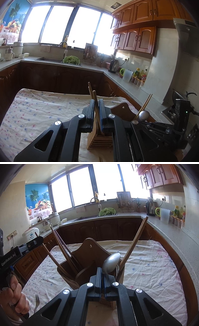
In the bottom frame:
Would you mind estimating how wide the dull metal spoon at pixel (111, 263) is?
about 0.017 metres
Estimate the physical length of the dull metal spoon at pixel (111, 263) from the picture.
about 0.038 metres
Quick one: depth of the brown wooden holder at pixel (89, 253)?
about 0.169 metres
